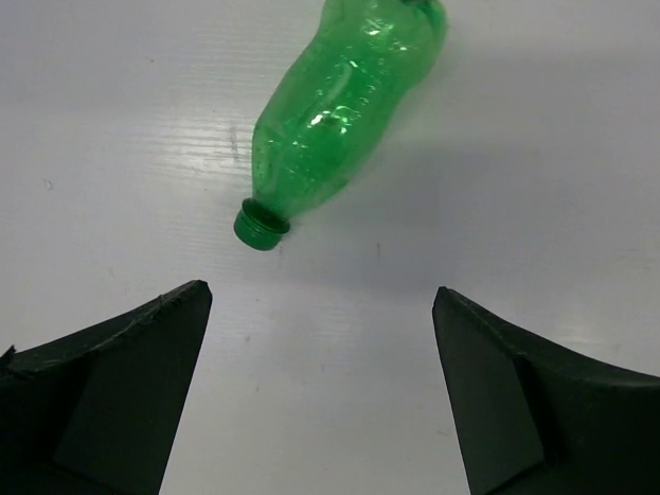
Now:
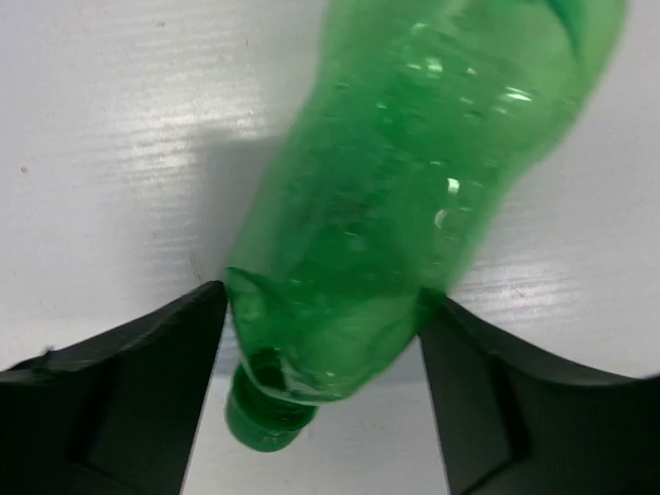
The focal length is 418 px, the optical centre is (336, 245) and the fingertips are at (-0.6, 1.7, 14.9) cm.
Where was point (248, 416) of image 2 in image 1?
[247, 214]
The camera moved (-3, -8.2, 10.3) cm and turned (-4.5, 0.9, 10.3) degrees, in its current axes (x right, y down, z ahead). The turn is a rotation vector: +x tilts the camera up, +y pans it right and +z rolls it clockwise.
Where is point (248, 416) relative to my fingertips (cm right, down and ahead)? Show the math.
In image 1: (247, 214)
Lens distortion: small
Corrected for the turn = (247, 214) rotated by (4.5, -0.9, -10.3) degrees = (232, 198)
Shift in y = 198 − 416 = -218 px
Pixels from centre = 198 − 245 = -47 px
Depth = (focal length × move down − pixels from centre × move ahead) ÷ shift = (418 × (-8.2) − (-47) × 10.3) ÷ (-218) = (-3427.6 − (-484.1)) ÷ (-218) = -2943.5 ÷ (-218) = 13.5 cm
Right of the camera = (x − centre x) × depth ÷ focal length = (248 − 336) × 13.5 ÷ 418 = -2.8 cm
Down from the camera = (y − centre y) × depth ÷ focal length = (416 − 245) × 13.5 ÷ 418 = 5.5 cm
From the fingertips = (right, down, depth) − fingertips = (-2.8, 5.5, 13.5) − (-0.6, 1.7, 14.9) = (-2.2, 3.8, -1.4) cm
Between the fingers? maybe
